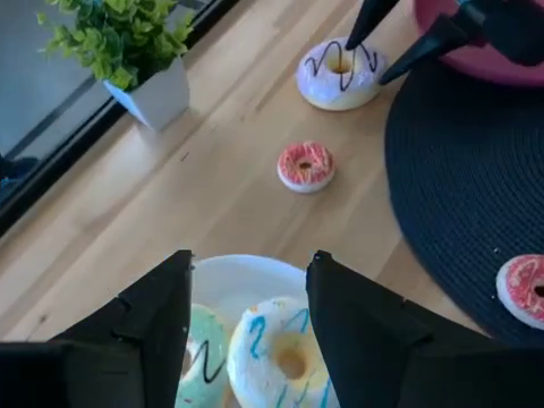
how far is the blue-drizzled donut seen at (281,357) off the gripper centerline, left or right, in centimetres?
2.7 centimetres right
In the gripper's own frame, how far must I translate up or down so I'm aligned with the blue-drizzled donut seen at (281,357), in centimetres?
11.2 centimetres down
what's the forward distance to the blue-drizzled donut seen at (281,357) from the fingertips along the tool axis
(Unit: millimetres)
88 millimetres
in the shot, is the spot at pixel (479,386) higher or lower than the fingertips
lower
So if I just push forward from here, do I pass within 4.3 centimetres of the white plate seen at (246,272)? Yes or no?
no
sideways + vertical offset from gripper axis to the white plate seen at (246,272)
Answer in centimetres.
0.9 centimetres right / 9.4 centimetres down
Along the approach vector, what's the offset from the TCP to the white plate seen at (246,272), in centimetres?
16.5 centimetres
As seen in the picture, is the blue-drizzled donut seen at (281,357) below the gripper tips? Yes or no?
yes
